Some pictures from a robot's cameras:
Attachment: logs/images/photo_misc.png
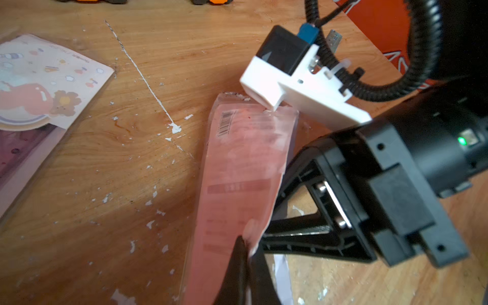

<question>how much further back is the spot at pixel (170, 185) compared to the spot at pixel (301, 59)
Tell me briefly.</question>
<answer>About 4.1 cm.</answer>
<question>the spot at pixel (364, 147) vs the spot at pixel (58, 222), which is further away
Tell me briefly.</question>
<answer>Probably the spot at pixel (58, 222).</answer>
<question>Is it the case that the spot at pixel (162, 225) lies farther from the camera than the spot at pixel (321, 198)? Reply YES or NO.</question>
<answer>YES.</answer>
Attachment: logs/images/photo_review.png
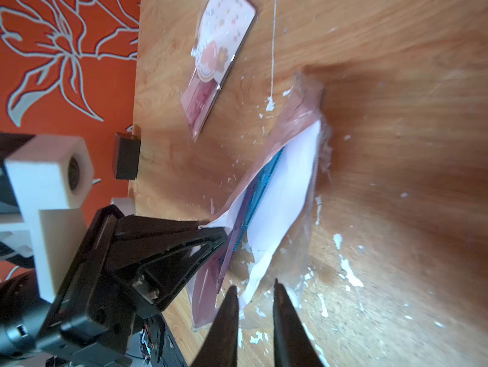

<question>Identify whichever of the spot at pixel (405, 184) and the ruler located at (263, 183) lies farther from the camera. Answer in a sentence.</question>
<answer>The more distant is the ruler located at (263, 183).</answer>
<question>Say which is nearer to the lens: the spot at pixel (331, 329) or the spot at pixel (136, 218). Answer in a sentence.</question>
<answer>The spot at pixel (331, 329) is in front.</answer>
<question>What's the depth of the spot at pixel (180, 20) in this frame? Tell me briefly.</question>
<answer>Depth: 36.1 cm.</answer>
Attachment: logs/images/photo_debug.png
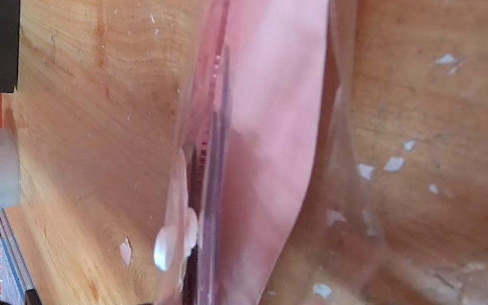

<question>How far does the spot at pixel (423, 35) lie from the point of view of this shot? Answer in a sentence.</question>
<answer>It's roughly 9.6 cm from the lens.</answer>
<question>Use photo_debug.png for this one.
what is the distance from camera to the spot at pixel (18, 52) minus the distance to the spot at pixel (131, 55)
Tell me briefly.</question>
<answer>18.5 cm.</answer>
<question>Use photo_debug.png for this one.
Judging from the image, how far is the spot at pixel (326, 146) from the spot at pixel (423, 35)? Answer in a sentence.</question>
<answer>I'd say 3.7 cm.</answer>
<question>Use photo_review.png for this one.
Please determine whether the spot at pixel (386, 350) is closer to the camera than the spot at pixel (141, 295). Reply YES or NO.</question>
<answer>YES.</answer>
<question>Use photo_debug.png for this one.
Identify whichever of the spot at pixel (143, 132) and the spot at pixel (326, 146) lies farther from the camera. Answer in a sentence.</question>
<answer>The spot at pixel (143, 132) lies farther out.</answer>
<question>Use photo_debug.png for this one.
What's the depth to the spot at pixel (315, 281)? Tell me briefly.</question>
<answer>12.2 cm from the camera.</answer>
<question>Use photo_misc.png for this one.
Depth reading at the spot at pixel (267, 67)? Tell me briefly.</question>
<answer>Around 12.7 cm.</answer>
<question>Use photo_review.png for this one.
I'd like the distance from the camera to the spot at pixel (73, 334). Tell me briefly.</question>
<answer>Close to 12.0 cm.</answer>
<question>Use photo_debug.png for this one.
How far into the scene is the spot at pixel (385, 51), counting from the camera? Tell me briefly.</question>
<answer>Depth: 10.3 cm.</answer>
